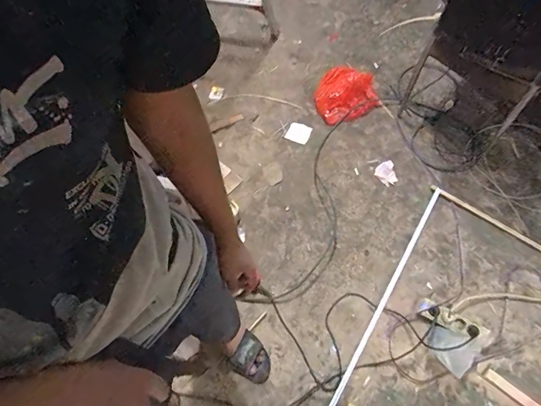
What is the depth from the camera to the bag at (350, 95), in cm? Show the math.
Edge pixels: (313, 99), (378, 99)
Real size across the line of sight ~ 29.4 cm
Apparent size = 378 - 313 = 65 px
Focal length ~ 360 px
Distance = focal length * real size / apparent size = 360 * 29.4 / 65 = 162.8 cm
